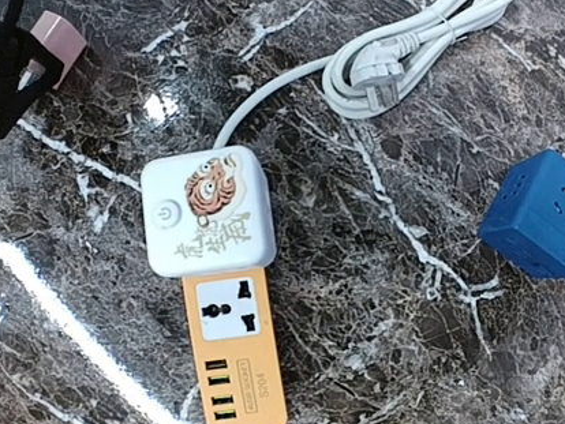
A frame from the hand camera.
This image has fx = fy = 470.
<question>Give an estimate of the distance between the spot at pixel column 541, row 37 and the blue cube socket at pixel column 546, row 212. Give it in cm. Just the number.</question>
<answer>17.1</answer>
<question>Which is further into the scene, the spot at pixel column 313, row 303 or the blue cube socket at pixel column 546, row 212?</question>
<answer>spot at pixel column 313, row 303</answer>
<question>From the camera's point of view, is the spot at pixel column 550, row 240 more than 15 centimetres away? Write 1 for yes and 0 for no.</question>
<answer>1</answer>
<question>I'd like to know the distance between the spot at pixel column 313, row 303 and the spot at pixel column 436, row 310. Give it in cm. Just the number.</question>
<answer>8.3</answer>
